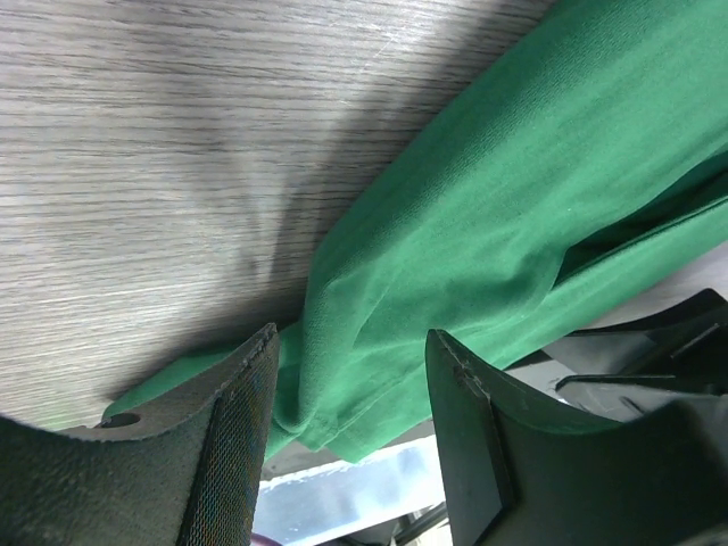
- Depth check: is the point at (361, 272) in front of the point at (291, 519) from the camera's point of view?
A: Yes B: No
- A
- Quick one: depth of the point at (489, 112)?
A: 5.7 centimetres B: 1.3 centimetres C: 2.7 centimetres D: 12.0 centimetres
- D
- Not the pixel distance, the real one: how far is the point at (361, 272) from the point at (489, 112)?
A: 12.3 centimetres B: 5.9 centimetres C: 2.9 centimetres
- B
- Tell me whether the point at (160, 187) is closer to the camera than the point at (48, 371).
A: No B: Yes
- B
